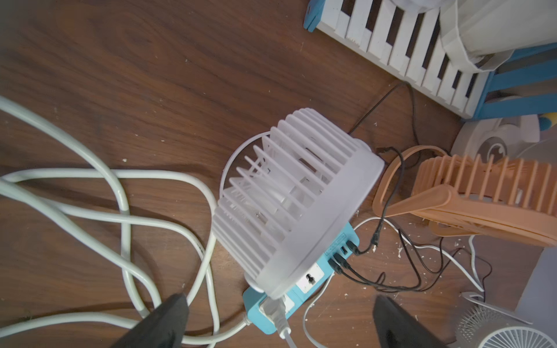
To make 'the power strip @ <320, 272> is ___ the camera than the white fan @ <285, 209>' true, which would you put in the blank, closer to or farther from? farther from
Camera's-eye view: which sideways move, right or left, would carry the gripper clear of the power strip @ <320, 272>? left
